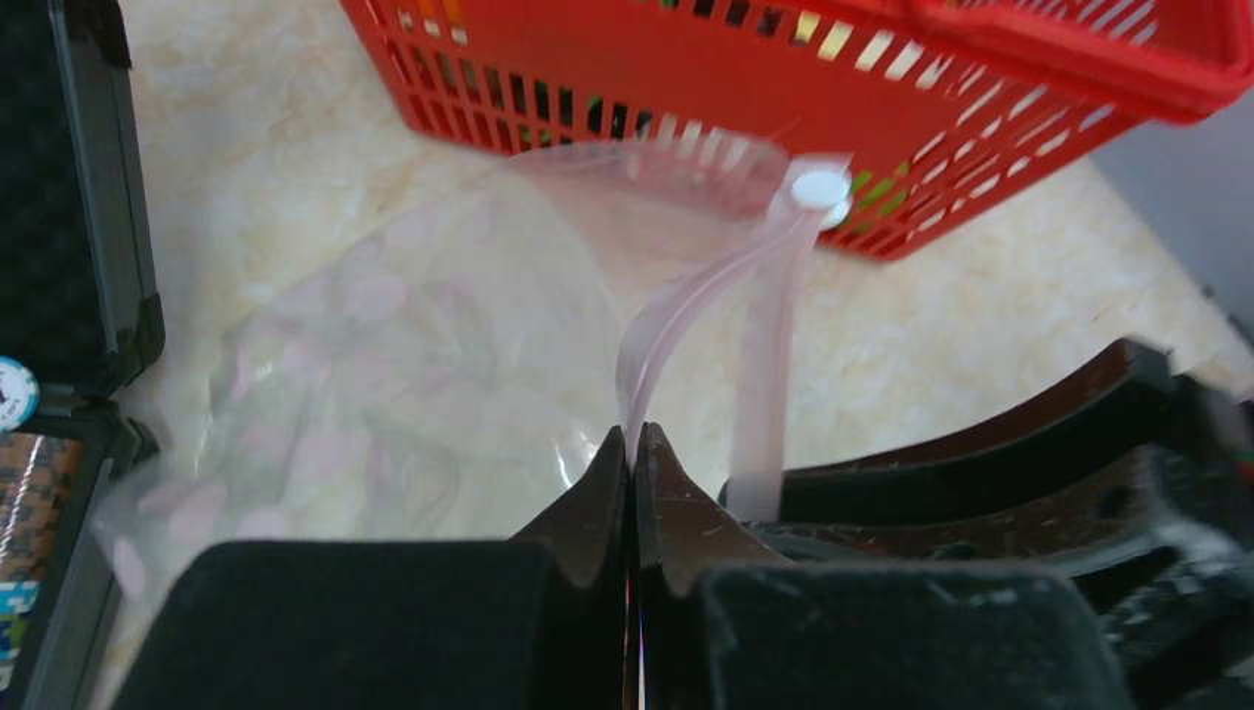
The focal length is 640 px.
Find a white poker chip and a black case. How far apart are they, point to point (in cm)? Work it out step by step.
White poker chip: at (19, 388), depth ≈ 32.3 cm
Black case: at (80, 303), depth ≈ 33.2 cm
Difference across the image ≈ 4.9 cm
Depth difference = 33.2 − 32.3 = 0.9 cm
Total distance = √(difference across the image² + depth difference²) = √(4.9² + 0.9²) = 5.0 cm
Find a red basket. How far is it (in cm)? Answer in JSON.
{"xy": [969, 92], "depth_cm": 29.8}
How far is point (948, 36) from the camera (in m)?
0.259
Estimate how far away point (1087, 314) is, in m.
0.508
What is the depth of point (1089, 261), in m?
0.525
